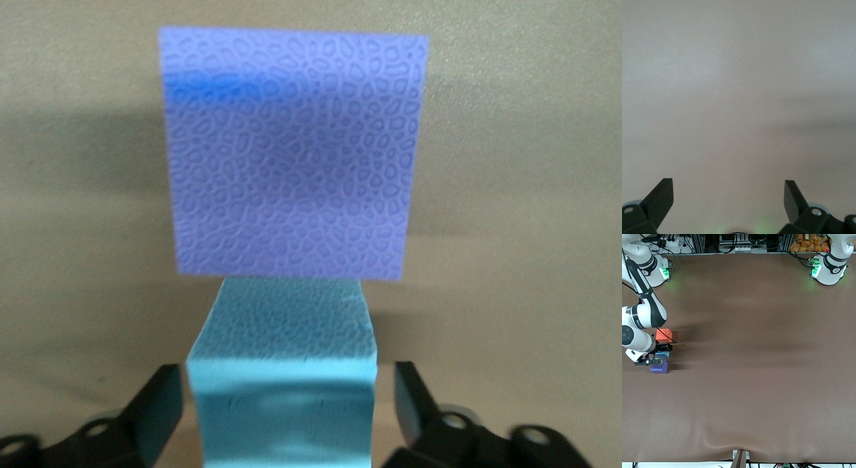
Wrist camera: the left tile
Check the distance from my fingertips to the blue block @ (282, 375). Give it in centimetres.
About 5.3 centimetres straight-line.
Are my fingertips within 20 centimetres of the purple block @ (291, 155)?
yes
